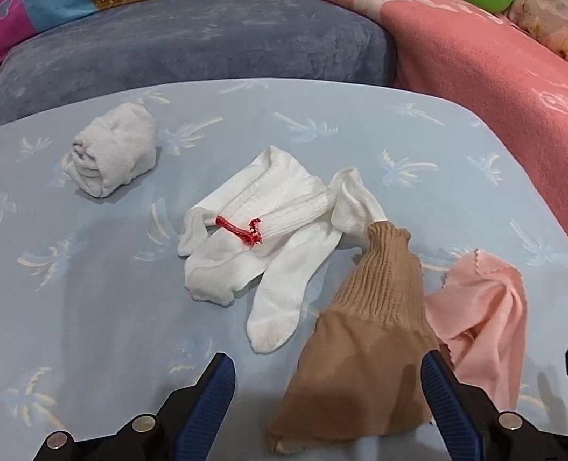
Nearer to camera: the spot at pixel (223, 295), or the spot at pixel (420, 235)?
spot at pixel (223, 295)
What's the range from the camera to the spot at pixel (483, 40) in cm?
40.9
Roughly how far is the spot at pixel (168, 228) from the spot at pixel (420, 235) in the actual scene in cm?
15.0
